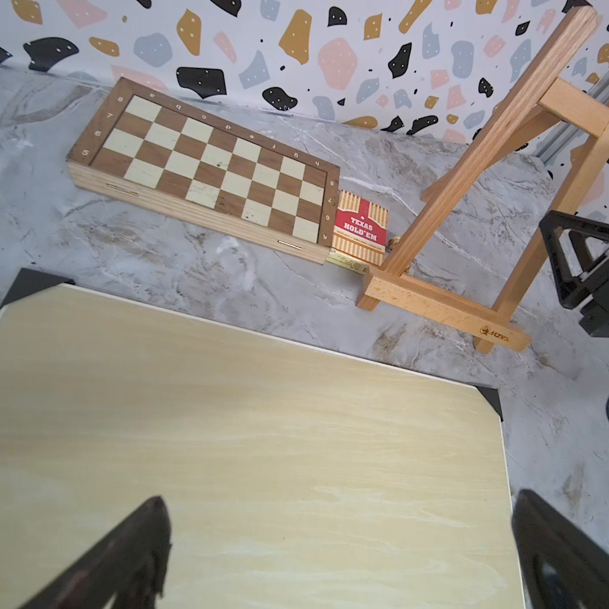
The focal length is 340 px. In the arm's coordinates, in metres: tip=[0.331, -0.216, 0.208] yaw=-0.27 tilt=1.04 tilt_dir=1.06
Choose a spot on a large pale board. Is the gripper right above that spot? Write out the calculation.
Large pale board: at (337, 498)
Going straight down, the gripper lands at: (244, 523)
Offset right in the picture: about 0.071 m
Offset up in the picture: about 0.017 m
Picture right, in the arm's axes = (cos(yaw), sin(yaw)) = (cos(-0.27), sin(-0.27)) = (0.964, -0.267)
Picture up, in the arm's axes = (-sin(yaw), cos(yaw)) = (0.267, 0.964)
Move = offset right * picture right + offset up * picture up = 0.071 * (0.964, -0.267) + 0.017 * (0.267, 0.964) = (0.073, -0.003) m
New position = tip + move = (0.331, -0.216) + (0.073, -0.003) = (0.404, -0.219) m
Distance to move = sqrt(0.073^2 + (-0.003)^2) = 0.073 m
Lined up (within 0.02 m)? 0.073 >= 0.02, so no
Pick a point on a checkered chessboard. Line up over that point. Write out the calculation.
Checkered chessboard: at (165, 150)
Going straight down, the gripper lands at: (244, 523)
Offset right in the picture: about -0.120 m
Offset up in the picture: about 0.284 m
Picture right, in the arm's axes = (cos(yaw), sin(yaw)) = (cos(-0.27), sin(-0.27)) = (0.964, -0.267)
Picture up, in the arm's axes = (-sin(yaw), cos(yaw)) = (0.267, 0.964)
Move = offset right * picture right + offset up * picture up = -0.120 * (0.964, -0.267) + 0.284 * (0.267, 0.964) = (-0.040, 0.306) m
New position = tip + move = (0.331, -0.216) + (-0.040, 0.306) = (0.291, 0.090) m
Distance to move = sqrt((-0.040)^2 + 0.306^2) = 0.309 m
Lined up before moving (within 0.02 m)? 0.309 >= 0.02, so no
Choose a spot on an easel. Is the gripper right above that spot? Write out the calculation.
Easel: at (544, 100)
Going straight down, the gripper lands at: (244, 523)
Offset right in the picture: about 0.155 m
Offset up in the picture: about 0.259 m
Picture right, in the arm's axes = (cos(yaw), sin(yaw)) = (cos(-0.27), sin(-0.27)) = (0.964, -0.267)
Picture up, in the arm's axes = (-sin(yaw), cos(yaw)) = (0.267, 0.964)
Move = offset right * picture right + offset up * picture up = 0.155 * (0.964, -0.267) + 0.259 * (0.267, 0.964) = (0.219, 0.208) m
New position = tip + move = (0.331, -0.216) + (0.219, 0.208) = (0.550, -0.008) m
Distance to move = sqrt(0.219^2 + 0.208^2) = 0.302 m
Lined up (within 0.02 m)? 0.302 >= 0.02, so no
